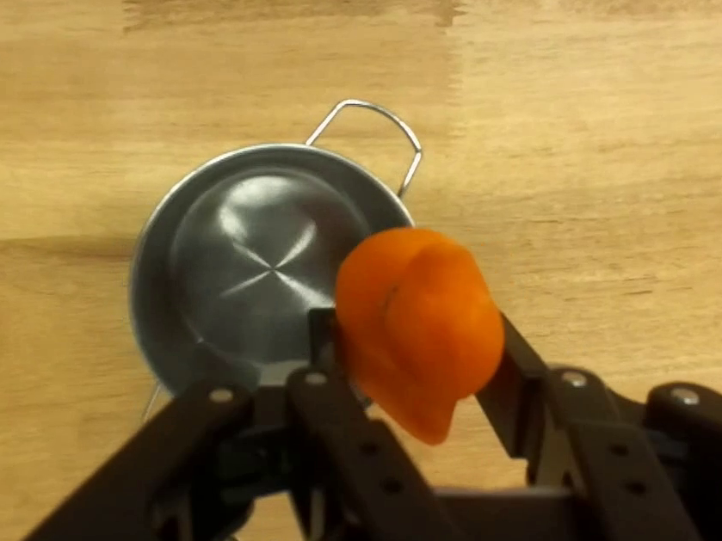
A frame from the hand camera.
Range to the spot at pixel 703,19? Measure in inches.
Roughly 11.1 in from the viewpoint.
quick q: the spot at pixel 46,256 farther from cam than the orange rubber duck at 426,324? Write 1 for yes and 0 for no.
1
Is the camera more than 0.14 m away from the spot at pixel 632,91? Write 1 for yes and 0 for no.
1
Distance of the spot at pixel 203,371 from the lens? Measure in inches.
It's about 8.6 in away.
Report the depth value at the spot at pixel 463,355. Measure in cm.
Around 13.8 cm.
